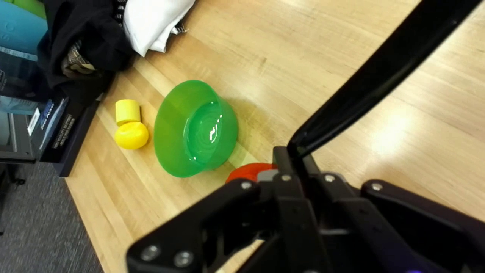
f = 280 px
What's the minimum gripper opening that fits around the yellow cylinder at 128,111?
1.5 inches
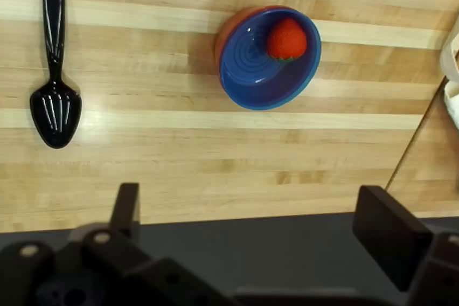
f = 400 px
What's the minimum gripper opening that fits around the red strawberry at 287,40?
1.6 inches
